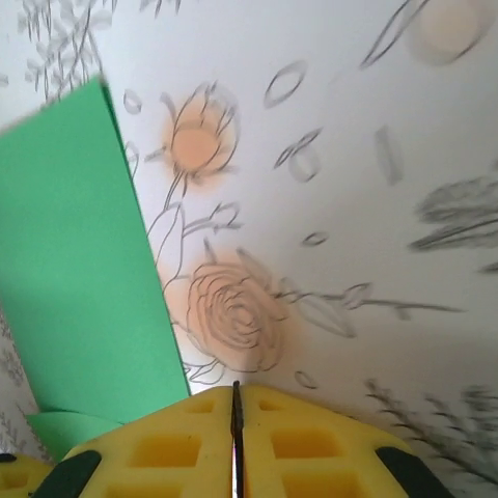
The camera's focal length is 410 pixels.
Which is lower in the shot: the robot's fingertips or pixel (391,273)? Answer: the robot's fingertips
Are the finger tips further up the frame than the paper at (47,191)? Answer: no
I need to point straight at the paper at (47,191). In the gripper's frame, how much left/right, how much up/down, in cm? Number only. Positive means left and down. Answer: (5.7, -3.5)
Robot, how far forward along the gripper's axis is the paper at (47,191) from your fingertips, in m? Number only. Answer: 0.050
